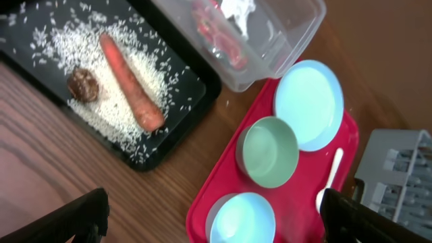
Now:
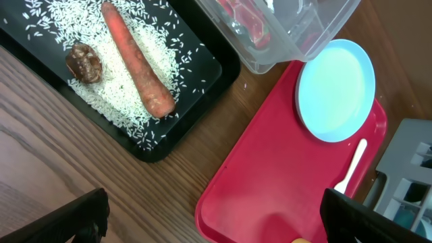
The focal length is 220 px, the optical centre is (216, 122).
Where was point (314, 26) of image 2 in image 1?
[285, 50]
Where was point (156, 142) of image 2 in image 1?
[147, 155]
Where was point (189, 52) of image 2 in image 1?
[176, 74]
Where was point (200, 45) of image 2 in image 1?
[185, 68]
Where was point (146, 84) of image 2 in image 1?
[138, 101]
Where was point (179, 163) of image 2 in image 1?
[170, 175]
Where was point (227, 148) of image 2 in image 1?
[213, 160]
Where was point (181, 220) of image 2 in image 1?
[172, 231]
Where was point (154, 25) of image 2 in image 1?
[145, 51]
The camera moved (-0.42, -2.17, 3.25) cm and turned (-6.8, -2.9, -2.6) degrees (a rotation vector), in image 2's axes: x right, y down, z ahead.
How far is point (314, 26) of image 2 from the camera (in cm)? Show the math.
Same point in image 1: (285, 50)
Lens distortion: small
Corrected for the turn = (285, 50) rotated by (6.8, 2.9, 2.6) degrees = (305, 22)
Disparity in x = 305 - 314 = -9 px, too small to triangulate
Depth by eye: about 34.2 cm
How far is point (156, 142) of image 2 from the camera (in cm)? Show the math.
Same point in image 1: (147, 155)
Lens distortion: small
Corrected for the turn = (147, 155) rotated by (6.8, 2.9, 2.6) degrees = (159, 126)
Disparity in y = 126 - 142 = -16 px
Pixels from centre = 126 - 122 = 4 px
Depth = (focal length * move down - pixels from centre * move ahead) / disparity = (220 * (-2.17) - 4 * 3.25) / (-16) = (-477.4 - 13) / (-16) = -490.4 / (-16) = 30.6 cm
